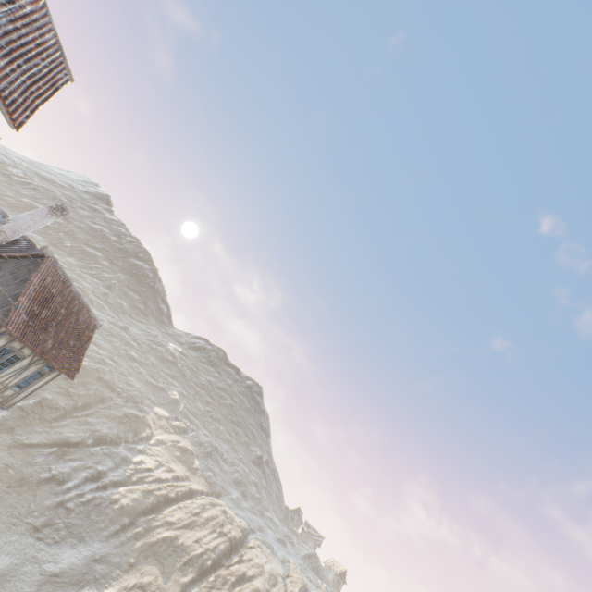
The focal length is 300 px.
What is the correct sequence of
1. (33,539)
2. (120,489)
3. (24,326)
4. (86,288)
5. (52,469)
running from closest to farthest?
(24,326), (33,539), (52,469), (120,489), (86,288)

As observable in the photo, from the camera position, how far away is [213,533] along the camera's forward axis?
3819cm

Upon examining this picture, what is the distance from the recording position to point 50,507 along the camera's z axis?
27094 mm

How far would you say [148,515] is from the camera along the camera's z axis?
114 ft

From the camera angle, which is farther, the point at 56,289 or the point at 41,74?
the point at 56,289

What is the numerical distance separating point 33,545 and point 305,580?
40.4m

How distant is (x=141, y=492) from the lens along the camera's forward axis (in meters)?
36.0

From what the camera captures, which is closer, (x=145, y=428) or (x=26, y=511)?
(x=26, y=511)

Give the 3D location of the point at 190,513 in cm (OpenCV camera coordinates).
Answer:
(-1391, 2861, 3888)

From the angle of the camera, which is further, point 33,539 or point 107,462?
point 107,462

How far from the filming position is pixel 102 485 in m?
32.7

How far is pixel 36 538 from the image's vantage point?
2452 centimetres

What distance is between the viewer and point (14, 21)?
8.68 meters

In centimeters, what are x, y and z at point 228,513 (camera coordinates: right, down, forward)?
(-1017, 3259, 4428)

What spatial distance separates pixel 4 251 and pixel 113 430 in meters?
35.4

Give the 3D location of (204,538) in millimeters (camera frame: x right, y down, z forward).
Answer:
(-11226, 29916, 36469)

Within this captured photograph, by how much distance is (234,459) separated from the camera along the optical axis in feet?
240

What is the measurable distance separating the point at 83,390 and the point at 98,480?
1492cm

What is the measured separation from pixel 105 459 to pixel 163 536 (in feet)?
37.6

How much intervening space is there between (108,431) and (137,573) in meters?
18.5

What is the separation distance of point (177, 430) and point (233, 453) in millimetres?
24581

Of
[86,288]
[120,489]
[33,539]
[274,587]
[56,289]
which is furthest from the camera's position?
[86,288]

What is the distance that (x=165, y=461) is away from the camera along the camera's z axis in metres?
46.2
